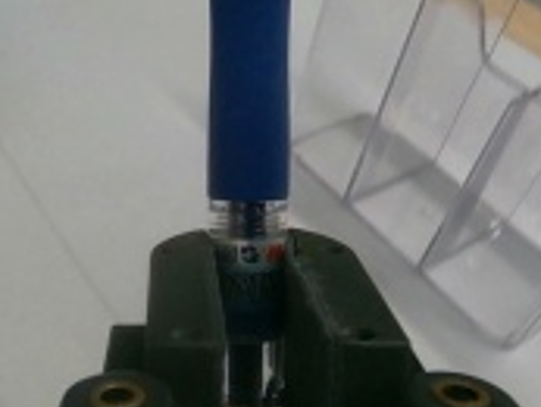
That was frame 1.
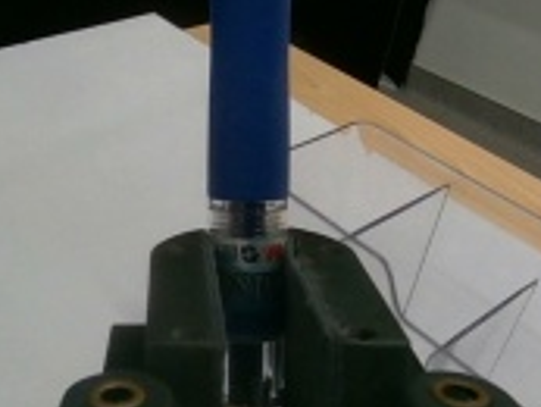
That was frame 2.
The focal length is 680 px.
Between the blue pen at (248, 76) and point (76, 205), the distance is 294mm.
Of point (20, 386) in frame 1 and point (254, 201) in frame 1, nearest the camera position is point (254, 201) in frame 1.
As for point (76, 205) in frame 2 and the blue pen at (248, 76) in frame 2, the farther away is point (76, 205) in frame 2.
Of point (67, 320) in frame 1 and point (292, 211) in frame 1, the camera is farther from point (292, 211) in frame 1.
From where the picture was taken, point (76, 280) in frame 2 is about 323mm away.
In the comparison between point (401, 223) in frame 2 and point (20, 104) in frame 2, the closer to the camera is point (401, 223) in frame 2.
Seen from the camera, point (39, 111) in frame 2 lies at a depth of 445mm.
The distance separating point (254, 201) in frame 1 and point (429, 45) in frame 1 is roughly 151mm.
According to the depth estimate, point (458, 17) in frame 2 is 1845mm from the camera.
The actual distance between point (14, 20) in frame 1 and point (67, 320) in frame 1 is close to 190mm.
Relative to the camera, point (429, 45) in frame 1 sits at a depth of 229mm.
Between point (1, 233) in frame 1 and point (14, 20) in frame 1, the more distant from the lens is point (14, 20) in frame 1.
